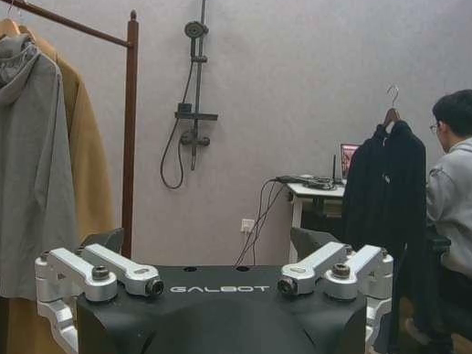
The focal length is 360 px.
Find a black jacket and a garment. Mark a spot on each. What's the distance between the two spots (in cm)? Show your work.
Black jacket: pixel (383, 204), depth: about 138.2 cm
Garment: pixel (455, 178), depth: about 131.1 cm
Offset in the image plane: about 24.8 cm
Depth offset = 138.2 - 131.1 = 7.1 cm
Distance = sqrt(offset in the image plane^2 + depth offset^2) = sqrt(24.8^2 + 7.1^2) = 25.8 cm
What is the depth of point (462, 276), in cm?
134.6
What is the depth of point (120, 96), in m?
2.38
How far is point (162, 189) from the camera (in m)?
2.42
